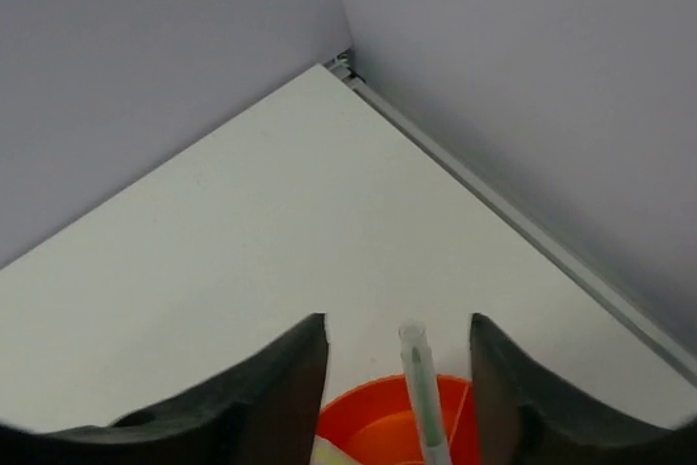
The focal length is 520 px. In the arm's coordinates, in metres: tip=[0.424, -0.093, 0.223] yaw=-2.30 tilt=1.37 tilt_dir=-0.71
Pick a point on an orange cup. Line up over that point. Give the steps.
Orange cup: pixel (371, 423)
Spot straight below the gripper: (445, 447)
Offset right in the image ≈ -0.038 m
Offset up in the image ≈ 0.005 m
Image right, in the arm's axes = (cos(yaw), sin(yaw)) = (cos(-2.30), sin(-2.30)) = (-0.666, -0.746)
Image up, in the arm's axes = (-sin(yaw), cos(yaw)) = (0.746, -0.666)
Move = offset right × image right + offset up × image up = -0.038 × (-0.666, -0.746) + 0.005 × (0.746, -0.666) = (0.029, 0.025) m
New position = tip + move = (0.424, -0.093) + (0.029, 0.025) = (0.453, -0.068) m
Distance to move = √(0.029² + 0.025²) = 0.038 m
Lined up to begin with (within 0.02 m)? 0.038 ≥ 0.02, so no
